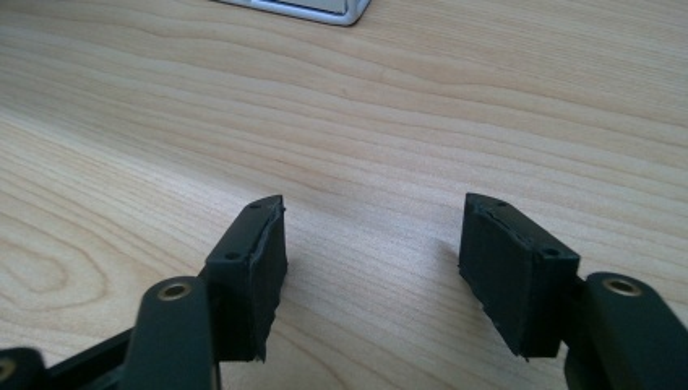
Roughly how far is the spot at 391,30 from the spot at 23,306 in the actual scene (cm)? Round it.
I get 18 centimetres.
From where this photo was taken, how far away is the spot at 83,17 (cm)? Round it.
18 centimetres, roughly.
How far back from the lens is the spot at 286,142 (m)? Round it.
Depth: 0.14 metres.
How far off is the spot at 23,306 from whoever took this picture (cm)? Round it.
11 centimetres or so.
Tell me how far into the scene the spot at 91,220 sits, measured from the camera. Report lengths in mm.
Its depth is about 122 millimetres.
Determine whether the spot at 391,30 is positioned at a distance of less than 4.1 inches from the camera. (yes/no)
no
